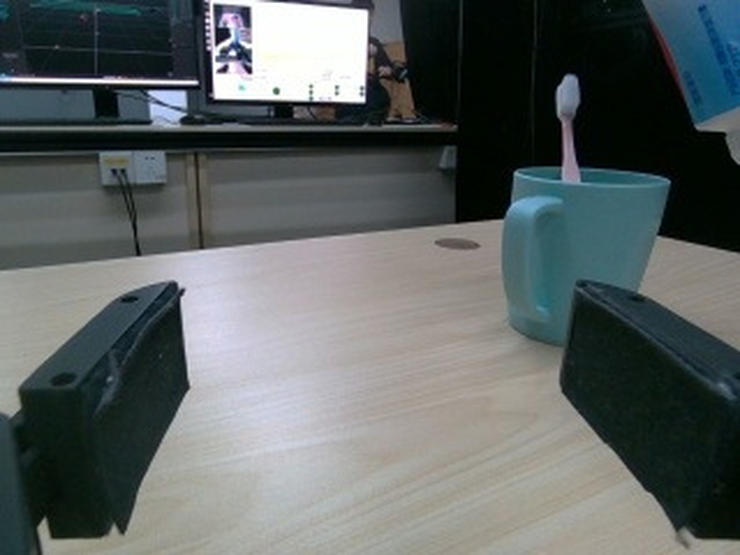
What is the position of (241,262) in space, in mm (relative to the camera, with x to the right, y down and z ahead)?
(-121, -14, 461)

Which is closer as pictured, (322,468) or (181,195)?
(322,468)

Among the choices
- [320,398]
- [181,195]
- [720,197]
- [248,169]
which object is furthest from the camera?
[248,169]

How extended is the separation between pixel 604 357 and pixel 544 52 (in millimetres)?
1386

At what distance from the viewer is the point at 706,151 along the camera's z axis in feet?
3.203

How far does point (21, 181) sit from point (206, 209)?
479 mm

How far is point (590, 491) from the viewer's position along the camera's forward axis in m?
0.199

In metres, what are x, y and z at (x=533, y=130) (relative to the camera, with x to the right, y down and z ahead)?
(0.424, -0.386, 1.357)

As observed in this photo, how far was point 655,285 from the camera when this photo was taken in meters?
0.444

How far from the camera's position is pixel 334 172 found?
1640 mm

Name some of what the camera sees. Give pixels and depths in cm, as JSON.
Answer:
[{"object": "teal mug", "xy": [583, 246], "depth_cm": 29.2}, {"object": "pink toothbrush", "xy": [565, 121], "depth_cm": 36.4}]

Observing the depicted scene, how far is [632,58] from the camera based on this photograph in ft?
3.541

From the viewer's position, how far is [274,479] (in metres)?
0.192

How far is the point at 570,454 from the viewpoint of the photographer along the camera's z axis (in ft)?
0.719

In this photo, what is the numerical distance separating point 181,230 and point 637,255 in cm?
132.7

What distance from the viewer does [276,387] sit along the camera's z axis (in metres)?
0.256

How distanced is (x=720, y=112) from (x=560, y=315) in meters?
0.128

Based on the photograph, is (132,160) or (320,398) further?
(132,160)
